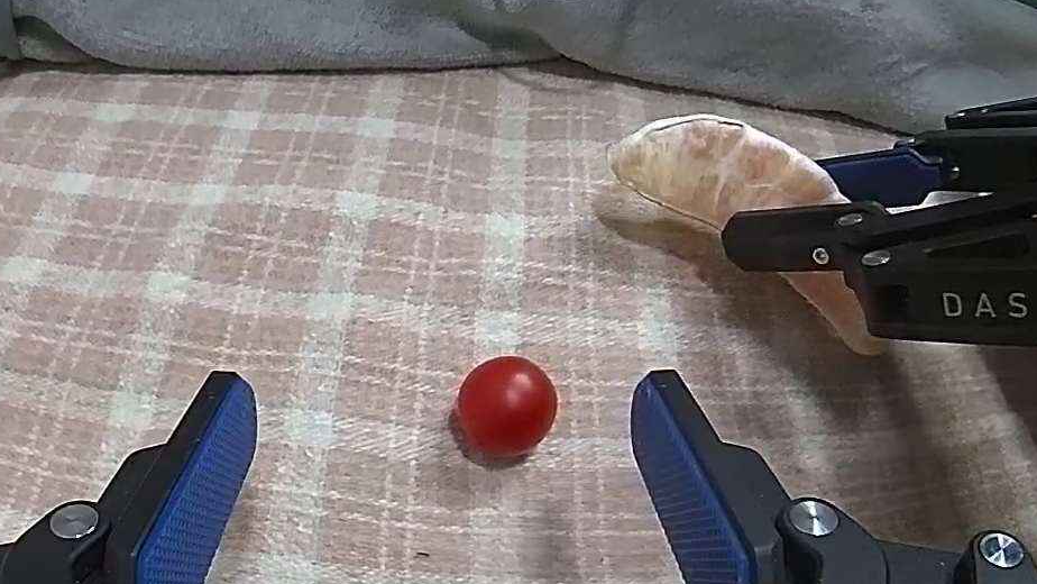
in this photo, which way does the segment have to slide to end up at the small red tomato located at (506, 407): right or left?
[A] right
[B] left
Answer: B
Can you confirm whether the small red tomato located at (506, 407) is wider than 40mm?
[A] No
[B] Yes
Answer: A
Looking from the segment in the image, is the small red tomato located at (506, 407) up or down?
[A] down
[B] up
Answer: A
